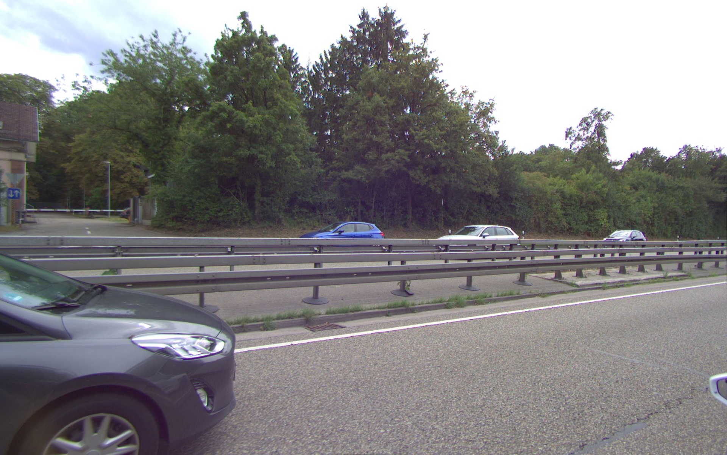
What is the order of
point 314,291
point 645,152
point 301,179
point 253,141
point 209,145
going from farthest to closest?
1. point 645,152
2. point 301,179
3. point 209,145
4. point 253,141
5. point 314,291

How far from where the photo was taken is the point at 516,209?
121 ft

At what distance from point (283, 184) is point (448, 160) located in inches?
481

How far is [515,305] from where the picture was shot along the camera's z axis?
7.13 metres

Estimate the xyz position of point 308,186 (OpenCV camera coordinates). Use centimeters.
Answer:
(-392, -281, 2503)

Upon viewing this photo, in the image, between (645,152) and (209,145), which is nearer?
(209,145)

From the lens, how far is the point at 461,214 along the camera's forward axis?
117ft

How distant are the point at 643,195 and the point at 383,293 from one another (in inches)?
2433

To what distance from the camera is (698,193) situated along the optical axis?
5769cm

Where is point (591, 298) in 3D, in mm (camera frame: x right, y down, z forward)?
(4938, 1438, 8164)

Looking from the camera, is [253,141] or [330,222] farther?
[330,222]

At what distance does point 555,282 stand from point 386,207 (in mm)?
19098

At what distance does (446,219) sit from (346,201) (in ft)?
32.9

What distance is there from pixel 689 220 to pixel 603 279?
2696 inches

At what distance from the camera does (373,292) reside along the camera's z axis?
7502 mm

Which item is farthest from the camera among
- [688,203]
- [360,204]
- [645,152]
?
[645,152]

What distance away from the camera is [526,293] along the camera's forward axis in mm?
8839

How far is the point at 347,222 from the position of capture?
2668 centimetres

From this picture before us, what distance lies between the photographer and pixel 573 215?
137ft

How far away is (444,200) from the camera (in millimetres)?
31901

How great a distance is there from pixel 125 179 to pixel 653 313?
58.3m

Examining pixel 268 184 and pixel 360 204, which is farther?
pixel 360 204

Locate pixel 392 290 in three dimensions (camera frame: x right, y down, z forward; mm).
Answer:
(541, 1198, 7717)
